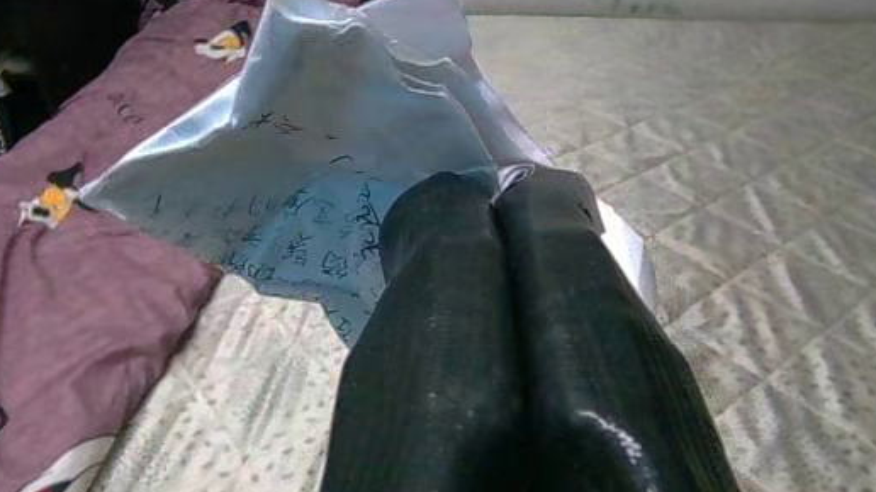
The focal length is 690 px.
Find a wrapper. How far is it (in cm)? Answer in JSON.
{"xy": [320, 156], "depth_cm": 10.4}
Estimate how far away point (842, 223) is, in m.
0.753
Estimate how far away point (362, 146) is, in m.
0.103
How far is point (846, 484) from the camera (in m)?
0.493
